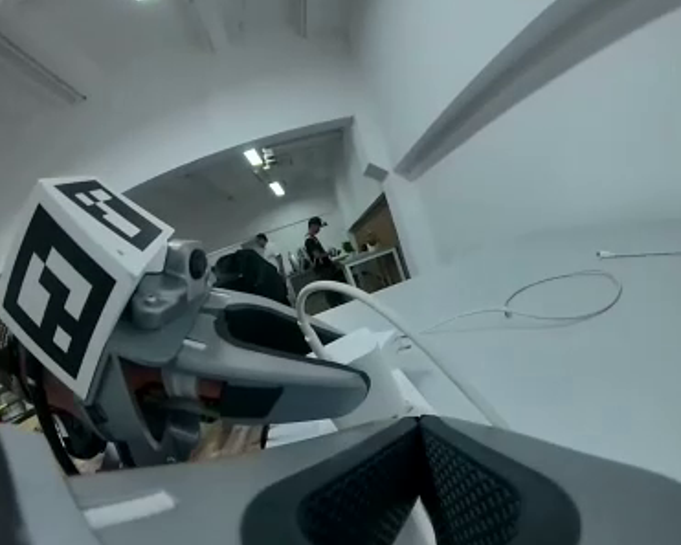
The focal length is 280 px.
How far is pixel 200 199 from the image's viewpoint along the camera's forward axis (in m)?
5.612

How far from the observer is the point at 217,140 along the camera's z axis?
8.646 ft

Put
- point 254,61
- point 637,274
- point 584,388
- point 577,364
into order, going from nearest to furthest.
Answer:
point 584,388 < point 577,364 < point 637,274 < point 254,61

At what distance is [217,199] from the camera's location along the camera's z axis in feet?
18.542

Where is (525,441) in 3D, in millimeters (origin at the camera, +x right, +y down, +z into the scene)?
(56, 56, 66)

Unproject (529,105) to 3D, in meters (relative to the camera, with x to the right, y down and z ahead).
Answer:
(0.775, -0.764, 0.912)

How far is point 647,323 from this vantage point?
163 millimetres

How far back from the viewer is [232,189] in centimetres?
563.9

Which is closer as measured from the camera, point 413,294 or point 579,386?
point 579,386

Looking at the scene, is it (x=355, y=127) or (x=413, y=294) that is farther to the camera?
(x=355, y=127)

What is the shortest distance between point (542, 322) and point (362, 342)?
10.15 inches

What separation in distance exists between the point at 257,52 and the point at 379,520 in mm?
3628

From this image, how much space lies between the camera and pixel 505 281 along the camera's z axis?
1.606ft

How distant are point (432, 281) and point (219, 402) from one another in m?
0.705

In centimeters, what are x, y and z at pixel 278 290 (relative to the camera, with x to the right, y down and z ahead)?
(-48.9, 14.1, 222.2)

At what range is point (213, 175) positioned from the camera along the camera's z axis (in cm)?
538.9

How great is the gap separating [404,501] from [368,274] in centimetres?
591.5

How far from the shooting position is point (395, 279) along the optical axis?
15.376 feet

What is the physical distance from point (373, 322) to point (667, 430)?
1.728ft

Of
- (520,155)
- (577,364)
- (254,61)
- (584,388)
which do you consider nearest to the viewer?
(584,388)

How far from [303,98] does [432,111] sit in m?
1.676

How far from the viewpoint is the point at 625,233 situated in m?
0.436

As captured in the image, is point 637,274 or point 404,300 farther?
point 404,300
